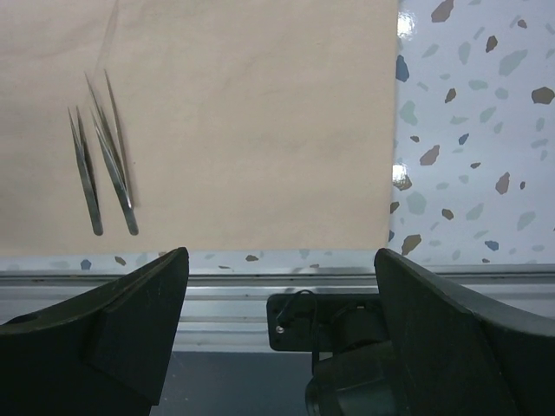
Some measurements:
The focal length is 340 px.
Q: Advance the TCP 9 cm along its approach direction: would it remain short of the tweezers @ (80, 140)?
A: Yes
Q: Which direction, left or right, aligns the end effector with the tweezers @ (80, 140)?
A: left
